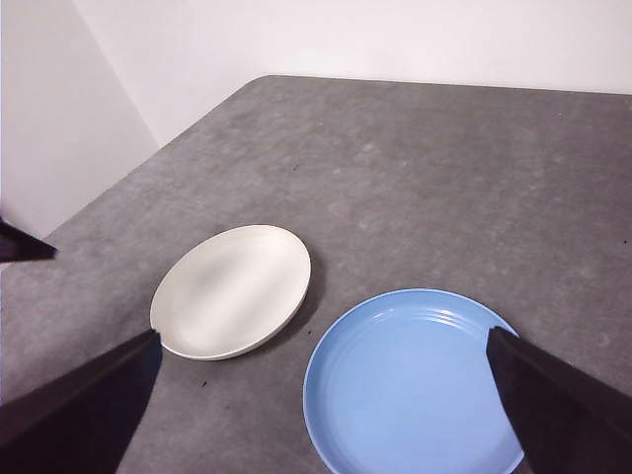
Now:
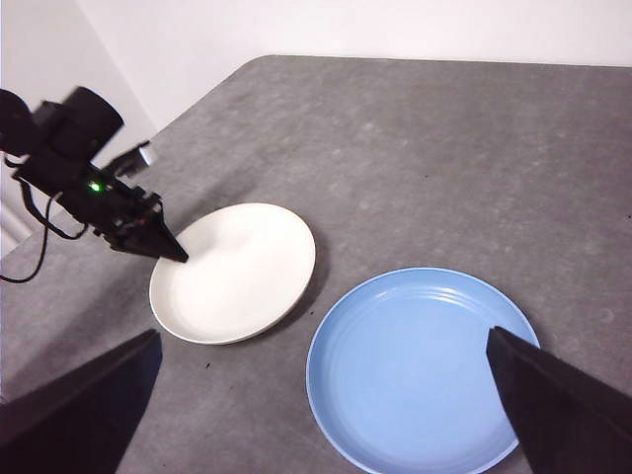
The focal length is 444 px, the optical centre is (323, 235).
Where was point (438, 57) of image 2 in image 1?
[438, 81]
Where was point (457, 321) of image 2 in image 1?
[455, 343]
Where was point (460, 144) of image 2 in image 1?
[458, 167]
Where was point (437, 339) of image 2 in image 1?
[435, 361]
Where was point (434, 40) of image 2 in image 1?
[433, 65]
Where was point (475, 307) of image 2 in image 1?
[472, 330]
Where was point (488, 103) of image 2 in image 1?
[486, 126]
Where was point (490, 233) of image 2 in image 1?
[487, 255]
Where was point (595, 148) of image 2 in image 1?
[592, 173]
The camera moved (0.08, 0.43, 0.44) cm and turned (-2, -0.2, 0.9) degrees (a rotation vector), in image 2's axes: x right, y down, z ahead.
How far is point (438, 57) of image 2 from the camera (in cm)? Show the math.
Same point in image 1: (438, 81)
Lens distortion: small
Corrected for the turn = (438, 81) rotated by (2, 0.2, -0.9) degrees = (439, 61)
Parallax in y = 61 - 57 = 4 px, too small to triangulate
Estimated depth: about 78.5 cm
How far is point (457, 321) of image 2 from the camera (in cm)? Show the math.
Same point in image 1: (455, 343)
Lens distortion: small
Corrected for the turn = (455, 343) rotated by (2, 0.2, -0.9) degrees = (457, 325)
Parallax in y = 325 - 321 = 4 px, too small to triangulate
Estimated depth: about 42.4 cm
